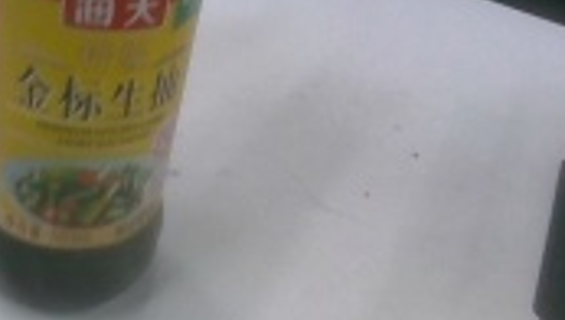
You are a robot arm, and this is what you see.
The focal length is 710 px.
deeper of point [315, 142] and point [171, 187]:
point [315, 142]
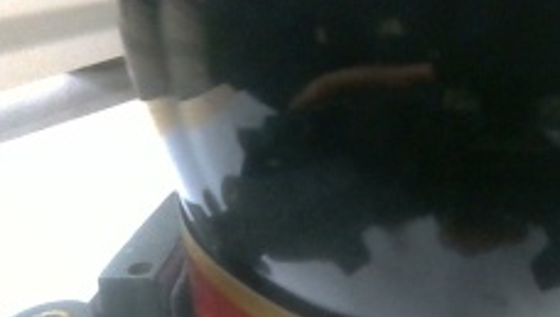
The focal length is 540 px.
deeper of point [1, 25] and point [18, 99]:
point [18, 99]
